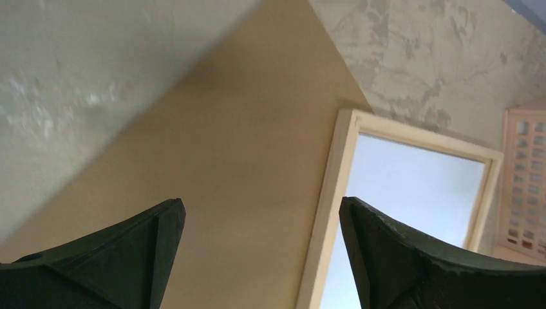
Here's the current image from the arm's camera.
[request] distance camera the surface at x=176, y=268
[reply] About 235 mm.
[request] Now determine: the surface at x=72, y=37 or the surface at x=427, y=179, which is farther from the camera?
[reply] The surface at x=427, y=179.
[request] Given the surface at x=64, y=82 and the surface at x=270, y=168, return the one closer to the camera.
[reply] The surface at x=64, y=82.
[request] What's the distance to the surface at x=192, y=248 from the camera position?
[reply] About 239 mm.
[request] What distance separates the surface at x=190, y=119 from the camera?
[reply] About 220 mm.
[request] What's the 3D distance the surface at x=190, y=119 to the surface at x=64, y=82?
[reply] About 83 mm.
[request] Estimate the true distance between the surface at x=72, y=37 and the surface at x=270, y=168.
[reply] About 176 mm.
